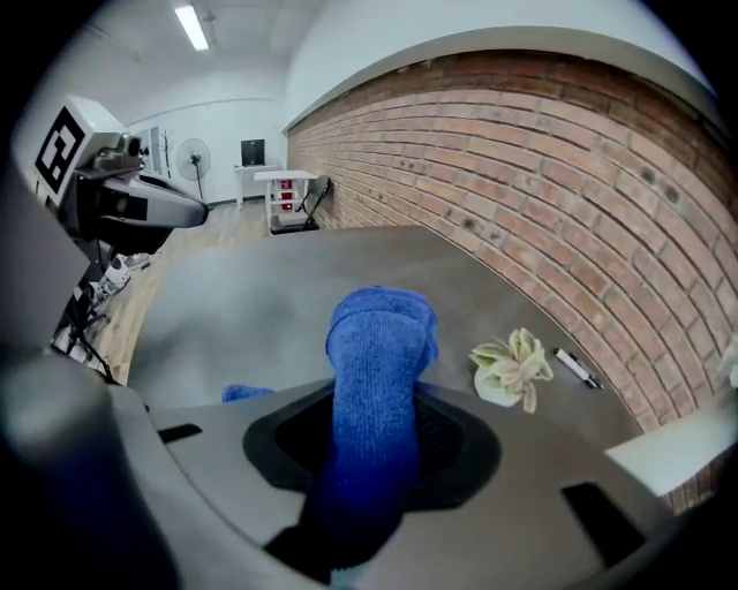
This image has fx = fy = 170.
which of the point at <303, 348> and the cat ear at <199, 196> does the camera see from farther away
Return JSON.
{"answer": null}
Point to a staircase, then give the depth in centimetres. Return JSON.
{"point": null, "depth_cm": null}
